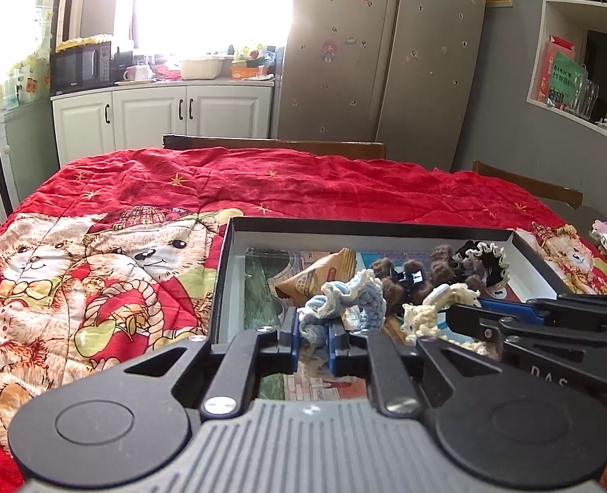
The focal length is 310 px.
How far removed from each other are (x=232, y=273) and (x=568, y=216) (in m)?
0.793

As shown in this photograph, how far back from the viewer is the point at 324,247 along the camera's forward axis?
285mm

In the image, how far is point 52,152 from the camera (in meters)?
1.455

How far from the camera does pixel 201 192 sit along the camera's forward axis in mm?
374

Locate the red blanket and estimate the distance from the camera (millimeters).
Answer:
(274,184), 405 millimeters

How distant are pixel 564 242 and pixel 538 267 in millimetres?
222

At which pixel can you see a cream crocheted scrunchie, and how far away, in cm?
[424,316], 17.3 cm

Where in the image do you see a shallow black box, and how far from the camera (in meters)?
(357, 225), 0.283 meters

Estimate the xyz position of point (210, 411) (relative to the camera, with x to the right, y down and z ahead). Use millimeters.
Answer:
(-20, 35, 57)

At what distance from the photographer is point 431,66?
1165mm

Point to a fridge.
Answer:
(378, 55)

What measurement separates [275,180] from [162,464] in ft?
1.287

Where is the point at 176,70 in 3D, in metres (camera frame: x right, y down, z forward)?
(-0.748, -1.016, 1.490)

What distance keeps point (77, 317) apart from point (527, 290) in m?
0.425

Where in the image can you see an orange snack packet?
(320, 274)

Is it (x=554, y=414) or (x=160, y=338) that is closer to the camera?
(x=554, y=414)

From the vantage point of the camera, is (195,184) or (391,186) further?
(391,186)

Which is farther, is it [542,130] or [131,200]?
[542,130]

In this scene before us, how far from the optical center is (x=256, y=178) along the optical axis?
0.412m

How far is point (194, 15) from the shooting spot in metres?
1.524

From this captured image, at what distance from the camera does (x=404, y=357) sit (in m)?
0.087

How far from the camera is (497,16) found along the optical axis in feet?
3.283
